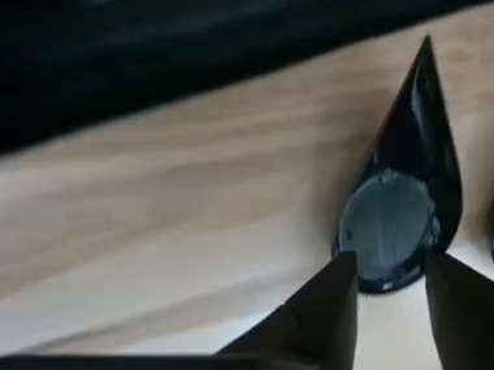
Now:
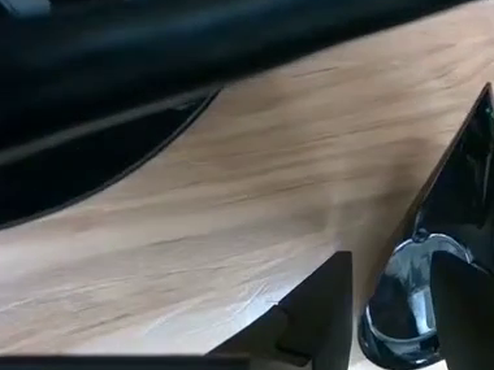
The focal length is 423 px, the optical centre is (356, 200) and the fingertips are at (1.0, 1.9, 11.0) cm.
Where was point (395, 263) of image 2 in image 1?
[358, 192]
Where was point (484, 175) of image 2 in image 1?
[429, 117]
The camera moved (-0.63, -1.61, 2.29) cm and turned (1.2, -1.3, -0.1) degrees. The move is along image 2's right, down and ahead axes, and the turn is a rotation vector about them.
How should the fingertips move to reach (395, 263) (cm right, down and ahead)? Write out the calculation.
Same point in image 1: (358, 192)
Lens distortion: small
With the camera's turn undone = (358, 192) rotated by (-1.2, 1.3, 0.1) degrees = (368, 201)
Parallax in y = 201 - 263 = -62 px
Pixels from centre = 201 - 200 = 1 px
Depth = (focal length * move down - pixels from centre * move ahead) / parallax = (423 * (-1.61) - 1 * 2.29) / (-62) = (-681.03 - 2.29) / (-62) = -683.32 / (-62) = 11.0 cm
Right of the camera = (x - centre x) * depth / focal length = (395 - 356) * 11.0 / 423 = 1.0 cm
Down from the camera = (y - centre y) * depth / focal length = (263 - 200) * 11.0 / 423 = 1.6 cm
From the fingertips = (right, down, depth) - fingertips = (1.0, 1.6, 11.0) - (1.0, 1.9, 11.0) = (0.0, -0.3, 0.0) cm
Is that point where the fingertips would close? yes
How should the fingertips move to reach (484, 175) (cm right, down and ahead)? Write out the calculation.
Same point in image 1: (429, 117)
Lens distortion: small
With the camera's turn undone = (429, 117) rotated by (-1.2, 1.3, 0.1) degrees = (439, 126)
Parallax in y = 126 - 175 = -49 px
Pixels from centre = 126 - 200 = -74 px
Depth = (focal length * move down - pixels from centre * move ahead) / parallax = (423 * (-1.61) - (-74) * 2.29) / (-49) = (-681.03 - (-169.46)) / (-49) = -511.57 / (-49) = 10.4 cm
Right of the camera = (x - centre x) * depth / focal length = (484 - 356) * 10.4 / 423 = 3.1 cm
Down from the camera = (y - centre y) * depth / focal length = (175 - 200) * 10.4 / 423 = -0.6 cm
From the fingertips = (right, down, depth) - fingertips = (3.1, -0.6, 10.4) - (1.0, 1.9, 11.0) = (2.1, -2.5, -0.6) cm
Is that point where the fingertips would close? no
